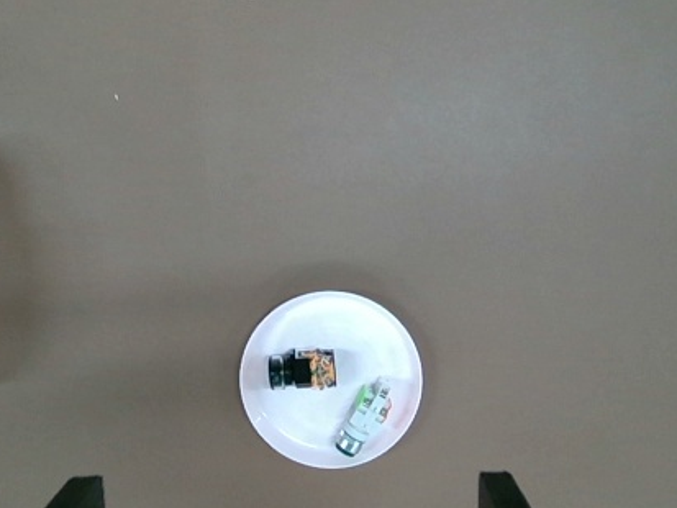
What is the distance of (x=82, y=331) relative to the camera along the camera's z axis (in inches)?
25.81

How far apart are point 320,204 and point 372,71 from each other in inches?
5.53

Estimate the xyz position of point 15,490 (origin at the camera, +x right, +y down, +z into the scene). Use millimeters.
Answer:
(-347, 255, 674)

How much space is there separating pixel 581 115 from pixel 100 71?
478 mm

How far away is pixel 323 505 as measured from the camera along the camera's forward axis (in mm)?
671

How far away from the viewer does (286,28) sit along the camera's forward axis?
0.621 m

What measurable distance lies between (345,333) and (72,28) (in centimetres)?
40.8

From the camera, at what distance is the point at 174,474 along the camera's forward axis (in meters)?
0.669

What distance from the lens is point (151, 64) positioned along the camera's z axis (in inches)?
24.67

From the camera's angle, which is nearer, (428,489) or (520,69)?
(520,69)

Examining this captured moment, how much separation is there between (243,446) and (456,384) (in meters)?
0.232

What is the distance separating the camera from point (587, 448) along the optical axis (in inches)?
25.99

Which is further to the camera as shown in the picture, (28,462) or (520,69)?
(28,462)

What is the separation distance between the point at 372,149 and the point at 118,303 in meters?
0.304

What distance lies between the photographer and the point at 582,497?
2.184ft

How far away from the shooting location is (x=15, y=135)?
63.6 cm

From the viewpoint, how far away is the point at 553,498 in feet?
2.187

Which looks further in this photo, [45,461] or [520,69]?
[45,461]

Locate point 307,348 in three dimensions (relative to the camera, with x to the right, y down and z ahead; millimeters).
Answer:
(-32, 96, 649)

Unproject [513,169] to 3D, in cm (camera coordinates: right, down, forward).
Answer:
(17.4, -8.4, 63.2)

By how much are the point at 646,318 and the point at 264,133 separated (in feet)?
1.410
